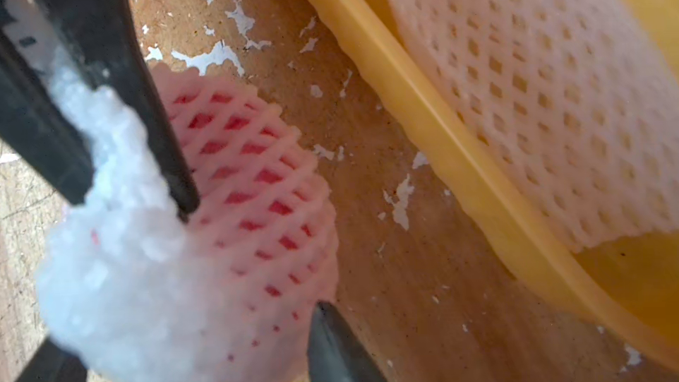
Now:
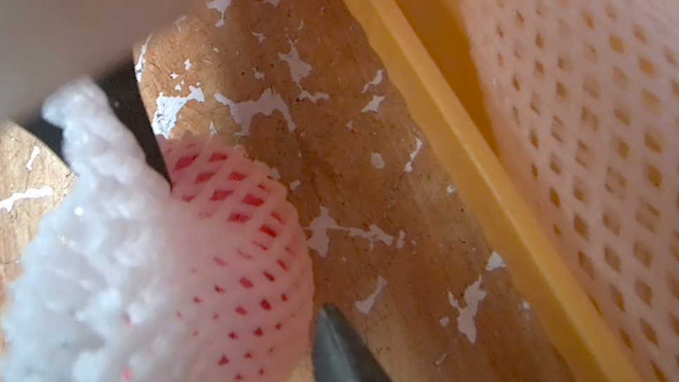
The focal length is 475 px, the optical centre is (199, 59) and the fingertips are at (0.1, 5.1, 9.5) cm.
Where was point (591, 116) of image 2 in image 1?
[474, 17]
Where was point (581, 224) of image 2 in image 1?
[475, 103]
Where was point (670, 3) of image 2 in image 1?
out of view
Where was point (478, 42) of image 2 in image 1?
out of view
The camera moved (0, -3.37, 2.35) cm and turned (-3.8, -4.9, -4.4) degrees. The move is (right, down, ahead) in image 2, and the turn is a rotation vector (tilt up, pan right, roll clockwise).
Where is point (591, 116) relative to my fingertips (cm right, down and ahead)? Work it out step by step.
Match in image 1: (474, 17)
Lens distortion: small
Corrected for the turn = (474, 17) rotated by (3.8, 4.9, 4.4) degrees = (537, 6)
Shift in y = 6 - 116 = -110 px
Pixels from centre = 6 - 59 = -53 px
Depth = (focal length × move down - pixels from centre × move ahead) / shift = (475 × (-3.37) - (-53) × 2.35) / (-110) = (-1600.75 - (-124.55)) / (-110) = -1476.2 / (-110) = 13.4 cm
Right of the camera = (x - centre x) × depth / focal length = (591 - 199) × 13.4 / 475 = 11.1 cm
Down from the camera = (y - centre y) × depth / focal length = (116 - 59) × 13.4 / 475 = 1.6 cm
From the fingertips = (right, down, depth) - fingertips = (11.1, 1.6, 13.4) - (0.1, 5.1, 9.5) = (11.0, -3.5, 3.9) cm
Is that point where the fingertips would close? no
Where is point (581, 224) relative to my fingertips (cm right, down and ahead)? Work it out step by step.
Match in image 1: (475, 103)
Lens distortion: small
Corrected for the turn = (475, 103) rotated by (3.8, 4.9, 4.4) degrees = (527, 97)
Shift in y = 97 - 224 = -127 px
Pixels from centre = 97 - 59 = 38 px
Depth = (focal length × move down - pixels from centre × move ahead) / shift = (475 × (-3.37) - 38 × 2.35) / (-127) = (-1600.75 - 89.3) / (-127) = -1690.05 / (-127) = 13.3 cm
Right of the camera ≈ 10.7 cm
Down from the camera ≈ 4.3 cm
From the fingertips = (right, down, depth) - fingertips = (10.7, 4.3, 13.3) - (0.1, 5.1, 9.5) = (10.6, -0.8, 3.8) cm
Is that point where the fingertips would close? no
